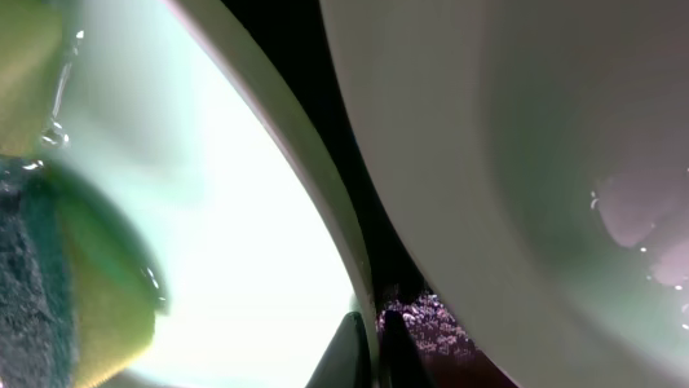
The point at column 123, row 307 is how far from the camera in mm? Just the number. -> 120
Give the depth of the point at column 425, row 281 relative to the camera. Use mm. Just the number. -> 94
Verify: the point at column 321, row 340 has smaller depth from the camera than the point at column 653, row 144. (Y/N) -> N
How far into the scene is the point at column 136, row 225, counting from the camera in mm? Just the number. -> 110
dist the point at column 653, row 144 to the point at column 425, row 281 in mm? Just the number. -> 52
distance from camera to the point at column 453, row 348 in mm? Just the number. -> 105
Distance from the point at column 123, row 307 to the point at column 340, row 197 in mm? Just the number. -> 77
